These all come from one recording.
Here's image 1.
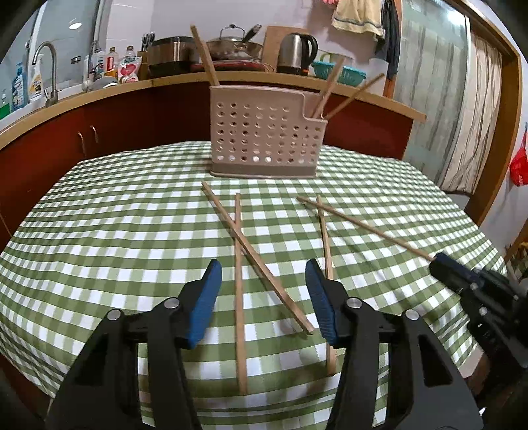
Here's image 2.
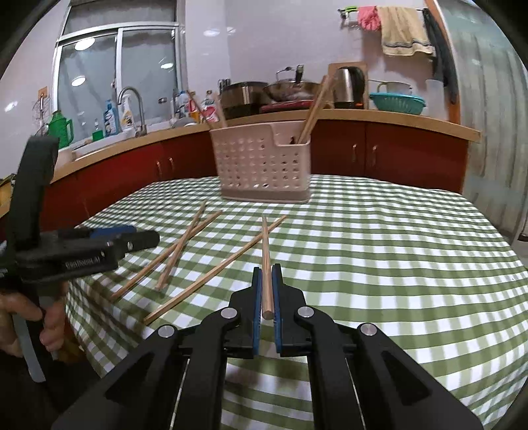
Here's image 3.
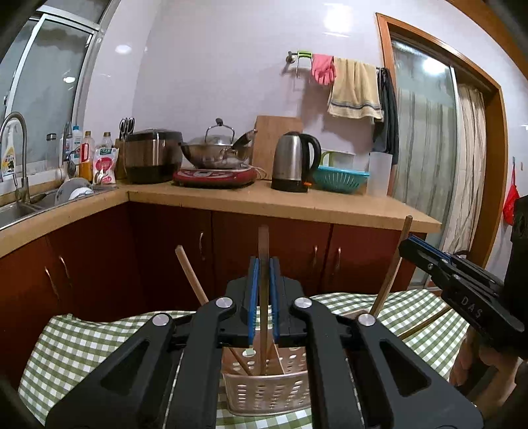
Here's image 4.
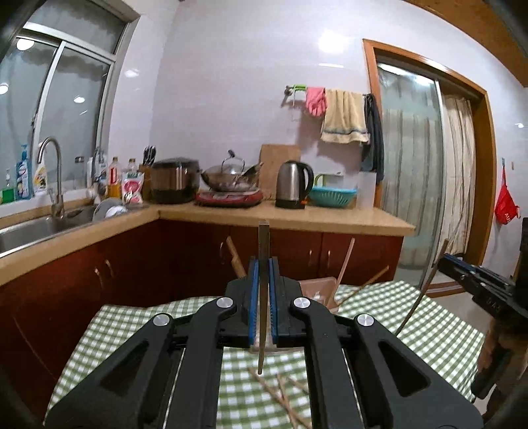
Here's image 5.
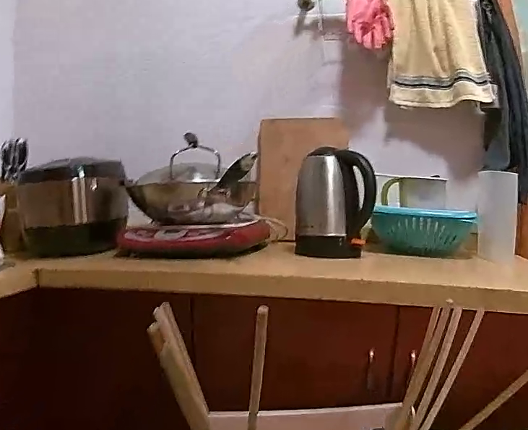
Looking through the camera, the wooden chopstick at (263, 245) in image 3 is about 11 cm away.
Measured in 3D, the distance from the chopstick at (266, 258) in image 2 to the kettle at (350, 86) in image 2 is 91 cm.
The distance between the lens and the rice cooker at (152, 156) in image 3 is 74 cm.
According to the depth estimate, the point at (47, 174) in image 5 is 97 cm from the camera.
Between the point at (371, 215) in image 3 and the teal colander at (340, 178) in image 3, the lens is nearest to the point at (371, 215) in image 3.
